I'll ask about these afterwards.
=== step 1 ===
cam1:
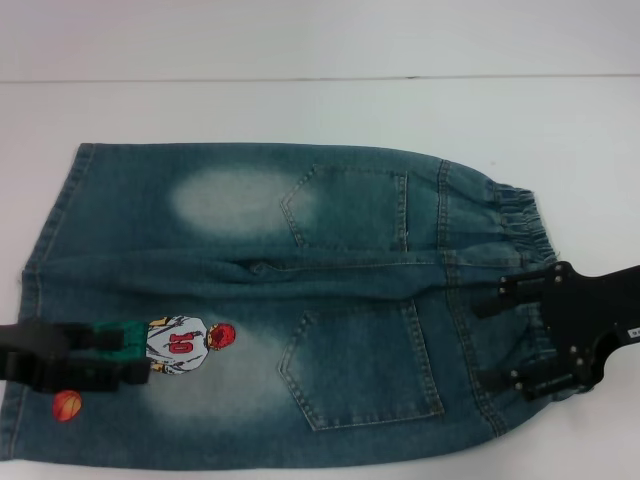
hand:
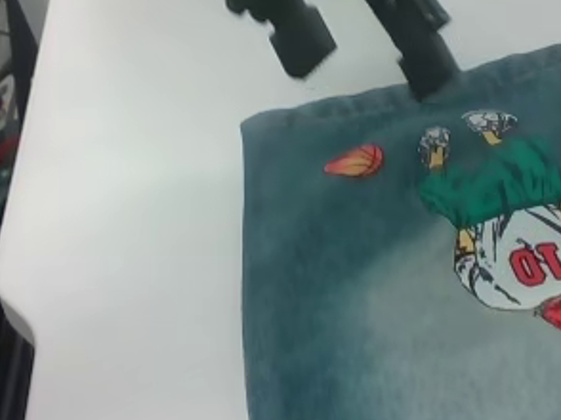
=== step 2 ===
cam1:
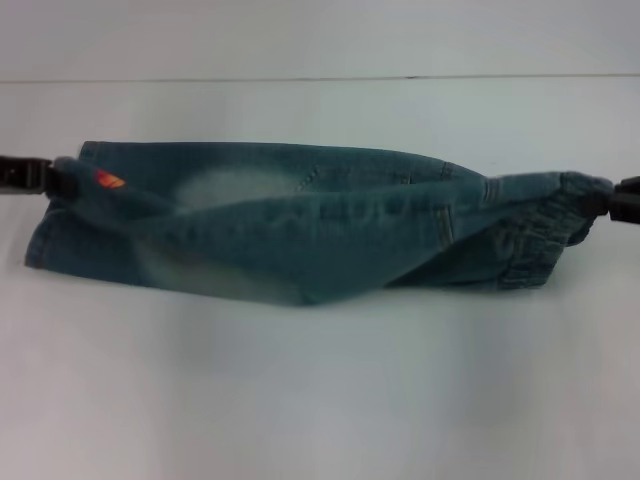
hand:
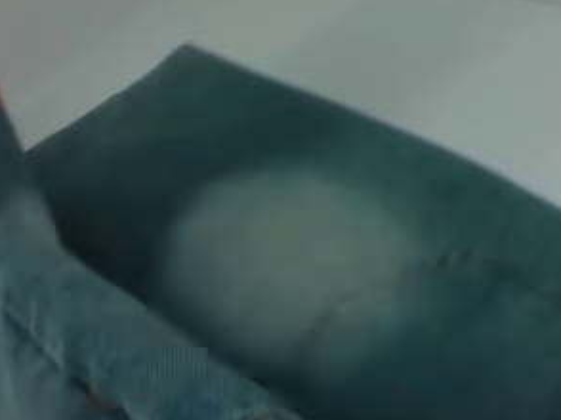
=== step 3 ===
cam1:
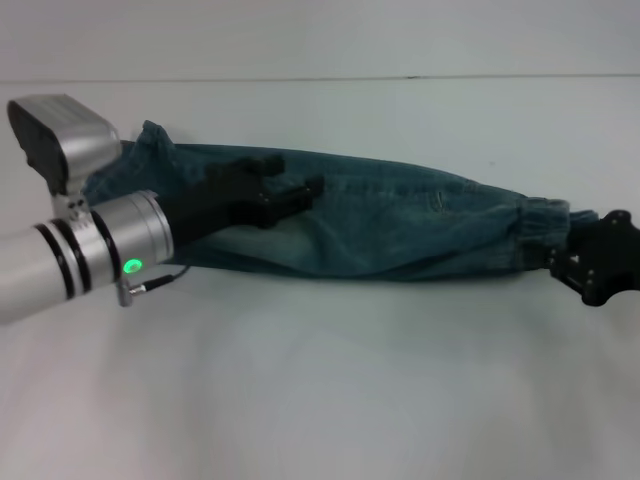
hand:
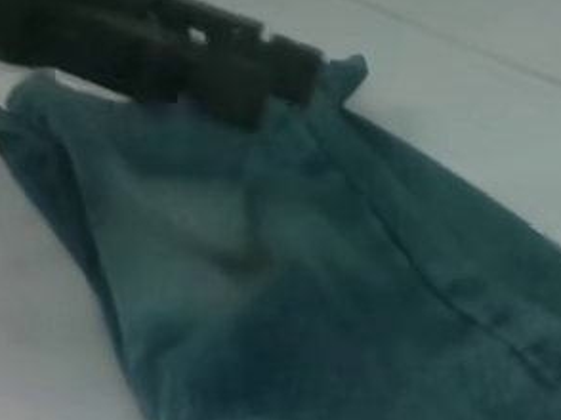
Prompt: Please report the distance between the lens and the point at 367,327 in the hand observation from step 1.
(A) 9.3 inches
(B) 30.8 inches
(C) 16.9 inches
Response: (C) 16.9 inches

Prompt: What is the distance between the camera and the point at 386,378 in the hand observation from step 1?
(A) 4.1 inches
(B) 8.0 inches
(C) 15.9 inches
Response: (C) 15.9 inches

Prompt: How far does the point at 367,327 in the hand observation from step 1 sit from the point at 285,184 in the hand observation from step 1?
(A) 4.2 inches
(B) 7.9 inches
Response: (A) 4.2 inches

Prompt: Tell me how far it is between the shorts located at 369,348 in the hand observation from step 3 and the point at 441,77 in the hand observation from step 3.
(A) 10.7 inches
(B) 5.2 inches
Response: (A) 10.7 inches

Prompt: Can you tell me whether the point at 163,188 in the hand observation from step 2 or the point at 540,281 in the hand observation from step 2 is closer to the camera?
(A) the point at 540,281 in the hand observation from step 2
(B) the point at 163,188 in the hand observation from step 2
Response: (A) the point at 540,281 in the hand observation from step 2

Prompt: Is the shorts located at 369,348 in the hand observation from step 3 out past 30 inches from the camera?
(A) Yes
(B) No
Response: (B) No

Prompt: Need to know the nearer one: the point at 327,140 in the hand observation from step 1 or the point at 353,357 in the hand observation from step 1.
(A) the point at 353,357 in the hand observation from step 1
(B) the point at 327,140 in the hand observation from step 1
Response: (A) the point at 353,357 in the hand observation from step 1

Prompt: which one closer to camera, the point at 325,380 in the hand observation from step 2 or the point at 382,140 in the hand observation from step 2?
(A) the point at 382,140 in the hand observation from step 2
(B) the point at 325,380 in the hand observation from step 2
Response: (B) the point at 325,380 in the hand observation from step 2

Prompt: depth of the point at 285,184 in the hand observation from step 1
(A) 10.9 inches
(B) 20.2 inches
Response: (B) 20.2 inches

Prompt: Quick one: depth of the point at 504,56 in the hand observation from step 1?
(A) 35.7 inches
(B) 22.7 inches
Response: (B) 22.7 inches

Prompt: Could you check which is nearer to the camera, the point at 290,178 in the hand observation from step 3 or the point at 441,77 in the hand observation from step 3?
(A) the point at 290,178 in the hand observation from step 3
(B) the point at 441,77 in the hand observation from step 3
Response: (A) the point at 290,178 in the hand observation from step 3

